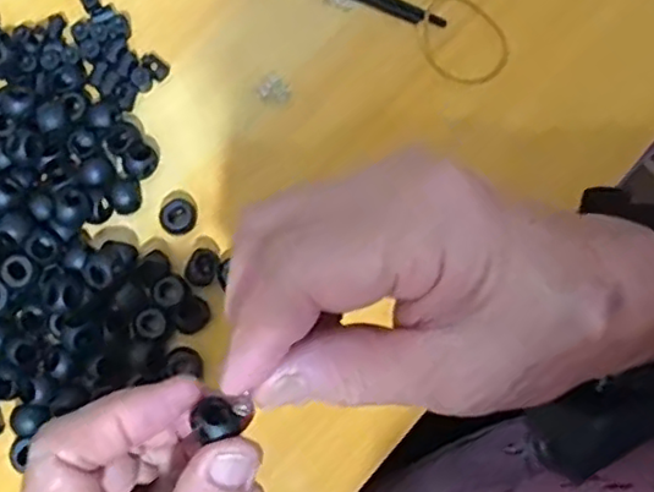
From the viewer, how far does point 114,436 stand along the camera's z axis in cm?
22.7

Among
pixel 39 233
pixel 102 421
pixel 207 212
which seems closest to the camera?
pixel 102 421

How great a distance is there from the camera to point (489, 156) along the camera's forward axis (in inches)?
14.34

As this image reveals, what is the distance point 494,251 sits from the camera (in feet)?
0.648

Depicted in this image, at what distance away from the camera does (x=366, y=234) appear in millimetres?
196

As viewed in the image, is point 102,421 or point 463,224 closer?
point 463,224

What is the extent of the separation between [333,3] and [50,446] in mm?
259

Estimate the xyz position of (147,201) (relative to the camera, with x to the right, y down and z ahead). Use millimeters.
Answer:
(-88, -22, 346)

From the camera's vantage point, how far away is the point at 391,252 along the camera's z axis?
0.194 m

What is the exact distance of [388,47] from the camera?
36.9 cm

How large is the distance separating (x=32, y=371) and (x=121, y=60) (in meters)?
0.155

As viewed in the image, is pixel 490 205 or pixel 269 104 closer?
pixel 490 205

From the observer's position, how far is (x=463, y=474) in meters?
0.351

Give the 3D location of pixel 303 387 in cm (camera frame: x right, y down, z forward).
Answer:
(-0.7, 4.2, 22.1)

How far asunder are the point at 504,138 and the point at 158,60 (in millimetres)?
179

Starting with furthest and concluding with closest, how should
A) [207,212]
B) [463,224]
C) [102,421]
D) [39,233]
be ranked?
[207,212] > [39,233] > [102,421] > [463,224]

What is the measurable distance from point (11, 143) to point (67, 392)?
0.117 meters

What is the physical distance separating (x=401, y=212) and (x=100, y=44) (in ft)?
0.721

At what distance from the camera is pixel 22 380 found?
0.311 m

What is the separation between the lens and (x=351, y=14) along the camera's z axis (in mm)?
372

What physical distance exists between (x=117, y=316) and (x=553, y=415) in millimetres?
182

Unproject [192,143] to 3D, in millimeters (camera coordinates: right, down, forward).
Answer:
(-67, -51, 352)

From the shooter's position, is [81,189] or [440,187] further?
[81,189]
